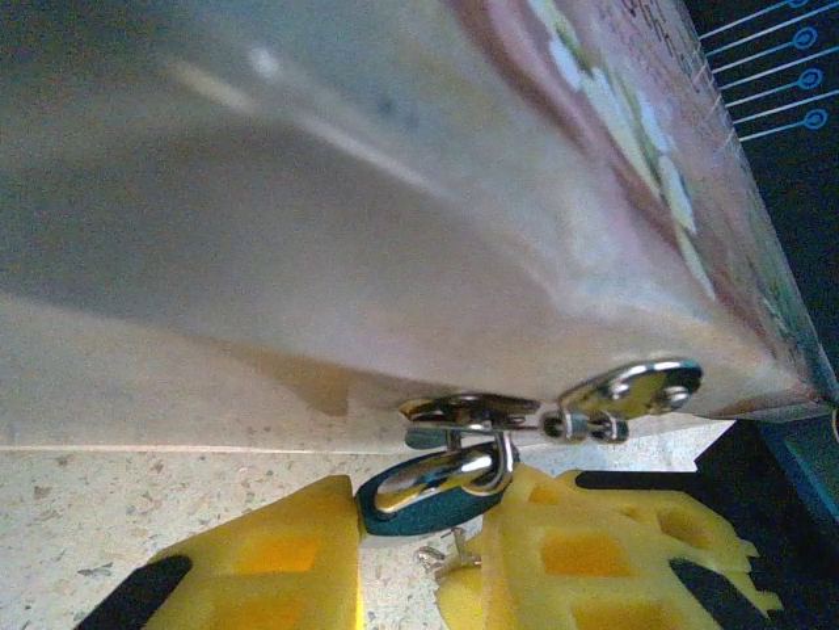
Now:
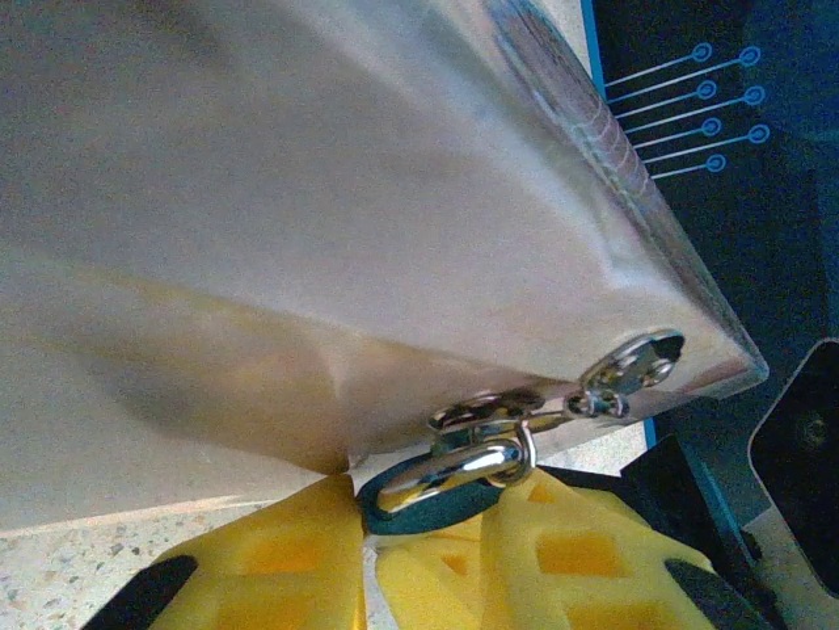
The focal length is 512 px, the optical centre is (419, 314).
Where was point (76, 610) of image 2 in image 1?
hidden
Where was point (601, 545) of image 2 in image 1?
on the gripper
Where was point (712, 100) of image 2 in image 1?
[811, 49]
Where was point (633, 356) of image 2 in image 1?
moved
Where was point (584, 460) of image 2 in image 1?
[677, 441]
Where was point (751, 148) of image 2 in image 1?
out of view
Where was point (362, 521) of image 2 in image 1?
on the gripper
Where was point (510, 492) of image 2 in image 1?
on the gripper
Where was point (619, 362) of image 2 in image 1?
moved
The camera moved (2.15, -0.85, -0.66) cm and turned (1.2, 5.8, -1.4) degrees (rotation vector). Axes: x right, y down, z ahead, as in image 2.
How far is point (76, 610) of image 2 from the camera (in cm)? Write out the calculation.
Same point in image 1: hidden, so can't triangulate
Estimated depth ≈ 13.4 cm
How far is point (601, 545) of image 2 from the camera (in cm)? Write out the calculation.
Same point in image 1: it moves with the camera, so can't triangulate
Estimated depth ≈ 6.7 cm
